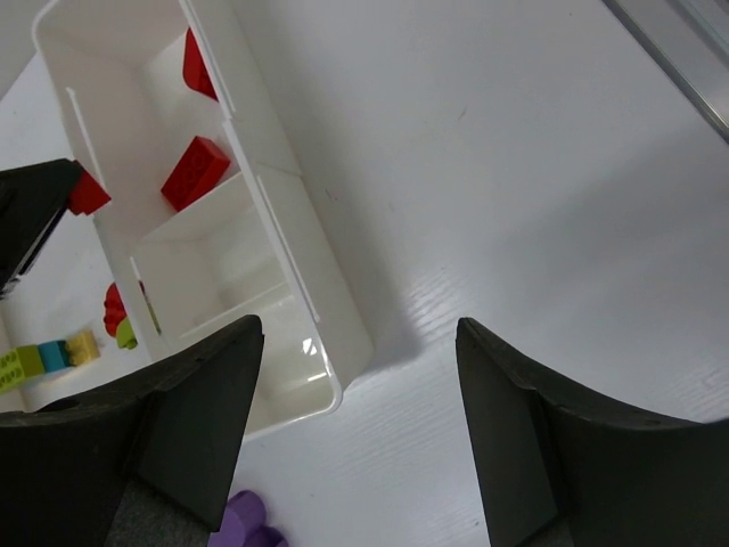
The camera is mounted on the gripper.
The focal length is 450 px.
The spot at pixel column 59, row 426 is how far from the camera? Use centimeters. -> About 5.7 centimeters.
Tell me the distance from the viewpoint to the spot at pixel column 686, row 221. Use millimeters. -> About 280 millimeters.
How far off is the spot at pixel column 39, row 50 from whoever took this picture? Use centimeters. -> About 35.8 centimeters.
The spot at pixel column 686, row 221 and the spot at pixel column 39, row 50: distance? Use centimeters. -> About 49.8 centimeters.
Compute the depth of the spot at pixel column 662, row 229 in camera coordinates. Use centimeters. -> About 28.6 centimeters.
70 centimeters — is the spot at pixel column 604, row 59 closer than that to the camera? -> Yep.
